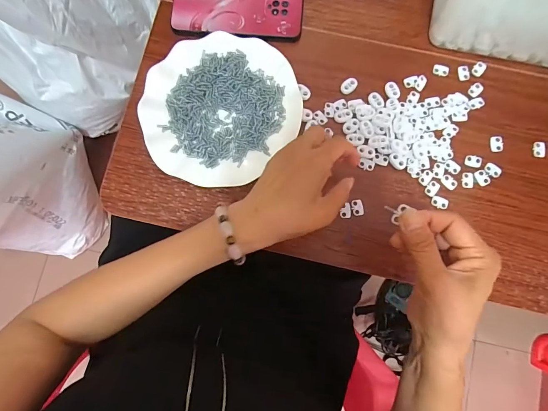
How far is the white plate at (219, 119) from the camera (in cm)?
38.4
